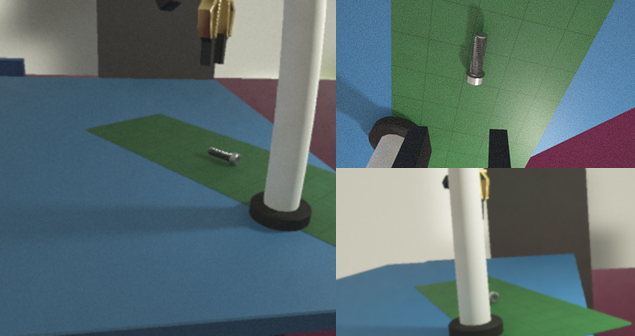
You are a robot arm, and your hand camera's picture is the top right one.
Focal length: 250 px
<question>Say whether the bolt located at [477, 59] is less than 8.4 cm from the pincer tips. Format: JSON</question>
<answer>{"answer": false}</answer>
